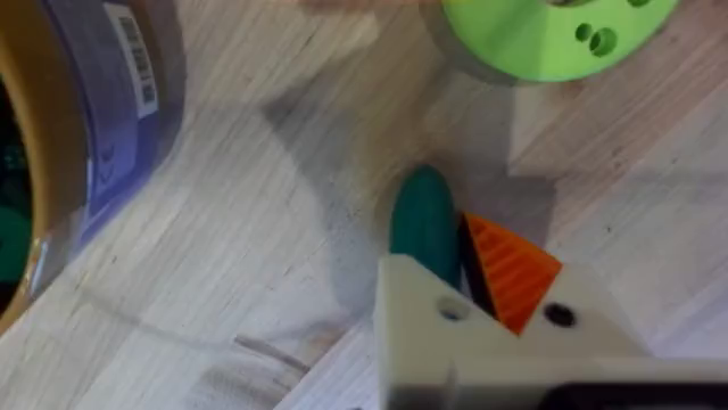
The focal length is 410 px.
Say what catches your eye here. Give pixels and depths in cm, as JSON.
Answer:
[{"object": "dark green vegetable", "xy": [423, 226], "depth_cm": 18.5}]

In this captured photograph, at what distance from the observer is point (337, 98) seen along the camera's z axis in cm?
17.4

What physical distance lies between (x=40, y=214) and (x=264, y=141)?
103 millimetres

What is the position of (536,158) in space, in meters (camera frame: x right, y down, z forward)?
(0.080, -0.023, 0.189)

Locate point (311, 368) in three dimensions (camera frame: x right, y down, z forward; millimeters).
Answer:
(-28, 90, 234)

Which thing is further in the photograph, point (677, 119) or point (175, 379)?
point (175, 379)

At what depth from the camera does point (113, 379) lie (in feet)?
0.757

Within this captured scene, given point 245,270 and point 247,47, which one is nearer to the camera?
point 247,47

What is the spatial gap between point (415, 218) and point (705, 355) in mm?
205

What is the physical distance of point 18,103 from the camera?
7.5 cm

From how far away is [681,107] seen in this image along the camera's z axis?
0.183m

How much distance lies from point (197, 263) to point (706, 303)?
0.273 m

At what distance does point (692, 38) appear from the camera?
17.1 centimetres

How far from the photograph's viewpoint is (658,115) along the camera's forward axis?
0.184m

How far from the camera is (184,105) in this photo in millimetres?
173

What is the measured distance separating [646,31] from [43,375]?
1.073ft

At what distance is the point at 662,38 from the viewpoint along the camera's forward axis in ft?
0.559

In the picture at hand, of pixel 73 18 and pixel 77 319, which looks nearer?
pixel 73 18
